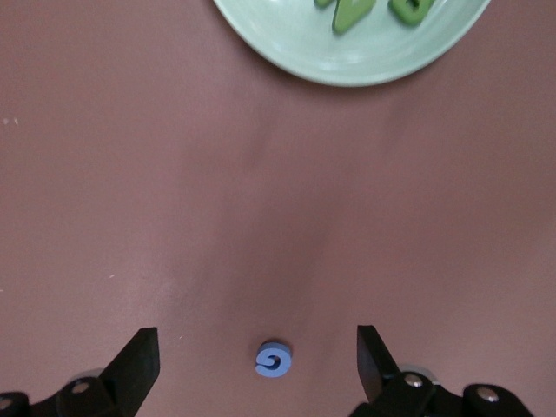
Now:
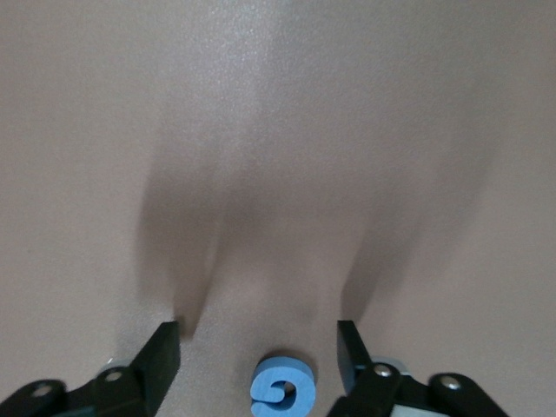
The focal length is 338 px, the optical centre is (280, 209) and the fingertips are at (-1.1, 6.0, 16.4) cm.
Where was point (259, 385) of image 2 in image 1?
[261, 357]
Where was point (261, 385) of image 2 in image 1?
[262, 357]
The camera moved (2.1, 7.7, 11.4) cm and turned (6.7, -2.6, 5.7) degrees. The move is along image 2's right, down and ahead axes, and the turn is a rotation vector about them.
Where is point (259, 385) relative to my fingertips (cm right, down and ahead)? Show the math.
Same point in image 1: (261, 357)
Lens distortion: small
Without the rotation = (261, 357) rotated by (-6.7, 2.6, -5.7) degrees = (293, 407)
Disparity in x = 293 - 259 = 34 px
Pixels from centre = 293 - 280 = 13 px
Depth = (focal length * move right - pixels from centre * move ahead) / disparity = (338 * 2.1 - 13 * 11.4) / 34 = (709.8 - 148.2) / 34 = 561.6 / 34 = 16.5 cm
Right of the camera = (x - centre x) * depth / focal length = (259 - 280) * 16.5 / 338 = -1.0 cm
Down from the camera = (y - centre y) * depth / focal length = (385 - 209) * 16.5 / 338 = 8.6 cm
From the fingertips = (right, down, depth) - fingertips = (-1.0, 8.6, 16.5) - (-1.1, 6.0, 16.4) = (0.1, 2.6, 0.1) cm
If I closed now, would that point be between the fingertips? no
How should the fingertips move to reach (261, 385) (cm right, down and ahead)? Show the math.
Same point in image 1: (262, 357)
Lens distortion: small
Without the rotation = (262, 357) rotated by (-6.7, 2.6, -5.7) degrees = (294, 407)
Disparity in x = 294 - 261 = 33 px
Pixels from centre = 294 - 280 = 14 px
Depth = (focal length * move right - pixels from centre * move ahead) / disparity = (338 * 2.1 - 14 * 11.4) / 33 = (709.8 - 159.6) / 33 = 550.2 / 33 = 16.7 cm
Right of the camera = (x - centre x) * depth / focal length = (261 - 280) * 16.7 / 338 = -0.9 cm
Down from the camera = (y - centre y) * depth / focal length = (385 - 209) * 16.7 / 338 = 8.7 cm
From the fingertips = (right, down, depth) - fingertips = (-0.9, 8.7, 16.7) - (-1.1, 6.0, 16.4) = (0.2, 2.7, 0.3) cm
If I closed now, would that point be between the fingertips? no
